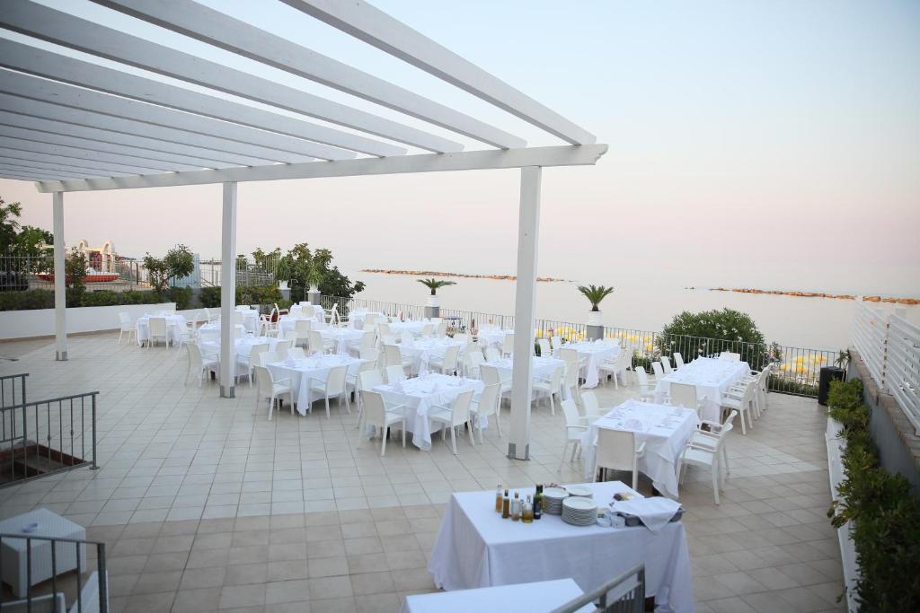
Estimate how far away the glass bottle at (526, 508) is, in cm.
384.0
